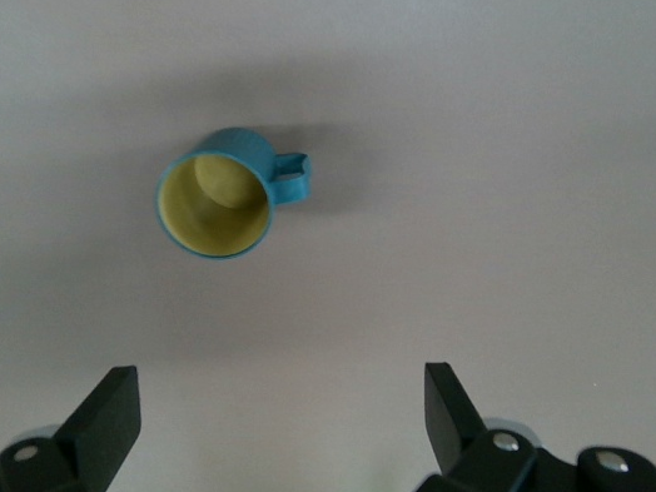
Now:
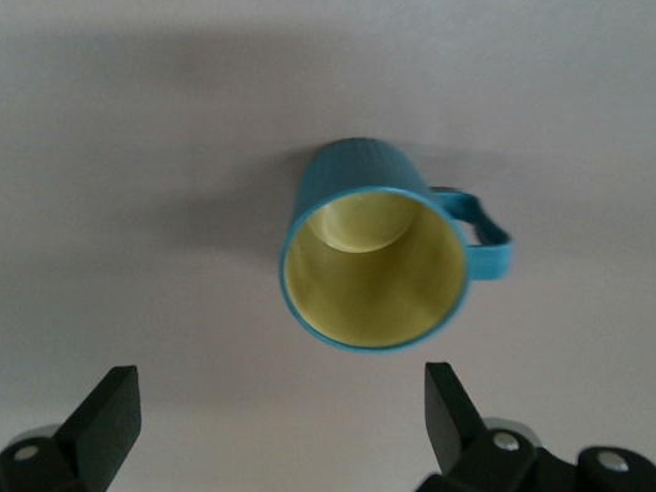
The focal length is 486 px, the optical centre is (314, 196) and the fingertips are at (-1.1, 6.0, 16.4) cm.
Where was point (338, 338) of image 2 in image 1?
[206, 252]
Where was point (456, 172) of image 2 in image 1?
[296, 141]
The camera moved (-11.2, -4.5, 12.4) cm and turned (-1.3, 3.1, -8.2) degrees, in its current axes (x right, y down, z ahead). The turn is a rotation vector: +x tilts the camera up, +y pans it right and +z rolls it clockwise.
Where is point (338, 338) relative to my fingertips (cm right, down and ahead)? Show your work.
In image 1: (206, 252)
Lens distortion: small
Without the rotation = (206, 252) rotated by (1.3, -3.1, 8.2) degrees = (172, 224)
Parallax in x = 172 - 338 = -166 px
Pixels from centre = 172 - 314 = -142 px
Depth = (focal length * move right - pixels from centre * move ahead) / parallax = (486 * (-11.2) - (-142) * 12.4) / (-166) = (-5443.2 - (-1760.8)) / (-166) = -3682.4 / (-166) = 22.2 cm
Right of the camera = (x - centre x) * depth / focal length = (338 - 314) * 22.2 / 486 = 1.1 cm
Down from the camera = (y - centre y) * depth / focal length = (338 - 196) * 22.2 / 486 = 6.5 cm
From the fingertips = (right, down, depth) - fingertips = (1.1, 6.5, 22.2) - (-1.1, 6.0, 16.4) = (2.2, 0.5, 5.8) cm
Would closing now pinch that exact spot? no
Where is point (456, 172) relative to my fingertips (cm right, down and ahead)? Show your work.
In image 1: (296, 141)
Lens distortion: small
Without the rotation = (296, 141) rotated by (1.3, -3.1, 8.2) degrees = (278, 126)
Parallax in x = 278 - 456 = -178 px
Pixels from centre = 278 - 314 = -36 px
Depth = (focal length * move right - pixels from centre * move ahead) / parallax = (486 * (-11.2) - (-36) * 12.4) / (-178) = (-5443.2 - (-446.4)) / (-178) = -4996.8 / (-178) = 28.1 cm
Right of the camera = (x - centre x) * depth / focal length = (456 - 314) * 28.1 / 486 = 8.2 cm
Down from the camera = (y - centre y) * depth / focal length = (172 - 196) * 28.1 / 486 = -1.4 cm
From the fingertips = (right, down, depth) - fingertips = (8.2, -1.4, 28.1) - (-1.1, 6.0, 16.4) = (9.3, -7.4, 11.7) cm
Would closing now pinch that exact spot? no
